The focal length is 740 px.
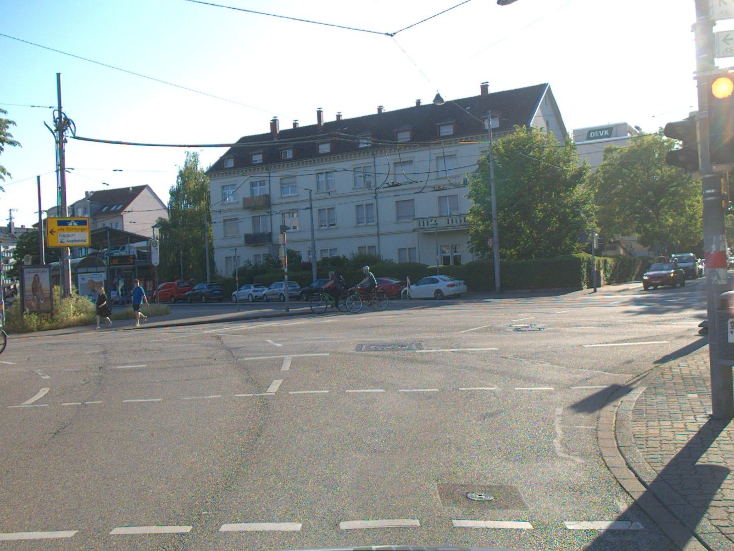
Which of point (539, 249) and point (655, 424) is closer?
point (655, 424)

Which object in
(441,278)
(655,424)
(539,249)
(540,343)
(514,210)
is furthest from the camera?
(539,249)

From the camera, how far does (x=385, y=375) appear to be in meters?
10.5

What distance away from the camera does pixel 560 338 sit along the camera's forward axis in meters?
14.6

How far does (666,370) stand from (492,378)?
2.27m

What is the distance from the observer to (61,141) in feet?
107

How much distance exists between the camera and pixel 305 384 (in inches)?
391

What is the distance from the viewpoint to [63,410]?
882 cm

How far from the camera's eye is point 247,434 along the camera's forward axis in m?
7.15

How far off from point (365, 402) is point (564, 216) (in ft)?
143

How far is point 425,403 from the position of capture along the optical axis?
839cm

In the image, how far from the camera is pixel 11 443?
7263 millimetres

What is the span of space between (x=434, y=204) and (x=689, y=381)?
6035 cm

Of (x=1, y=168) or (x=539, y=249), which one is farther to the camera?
(x=539, y=249)

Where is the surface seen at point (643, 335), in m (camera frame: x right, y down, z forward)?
(5.43, 1.12, 14.51)

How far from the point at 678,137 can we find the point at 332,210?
67.6 metres

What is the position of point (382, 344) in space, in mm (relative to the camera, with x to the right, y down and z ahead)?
(312, 1288, 14582)

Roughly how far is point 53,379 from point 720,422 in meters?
9.73

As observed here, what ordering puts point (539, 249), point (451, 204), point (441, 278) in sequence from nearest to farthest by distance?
point (441, 278) < point (539, 249) < point (451, 204)

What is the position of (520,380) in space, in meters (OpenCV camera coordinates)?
(2.05, 1.33, 9.87)

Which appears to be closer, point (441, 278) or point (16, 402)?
point (16, 402)

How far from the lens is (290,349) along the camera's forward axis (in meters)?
14.1

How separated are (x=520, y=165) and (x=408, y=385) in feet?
135
